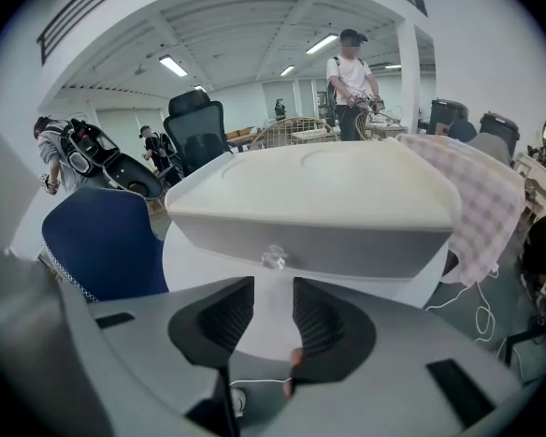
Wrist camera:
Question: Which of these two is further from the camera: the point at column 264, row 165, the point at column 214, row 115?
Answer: Looks like the point at column 214, row 115.

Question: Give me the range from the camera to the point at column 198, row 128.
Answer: About 96.4 cm.

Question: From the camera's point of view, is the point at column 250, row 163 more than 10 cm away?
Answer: yes

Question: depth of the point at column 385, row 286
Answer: Somewhere near 9.1 cm.

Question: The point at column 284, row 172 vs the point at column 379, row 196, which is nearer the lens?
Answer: The point at column 379, row 196 is in front.

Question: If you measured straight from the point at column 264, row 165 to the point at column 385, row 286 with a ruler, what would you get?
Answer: It's about 15.8 cm.

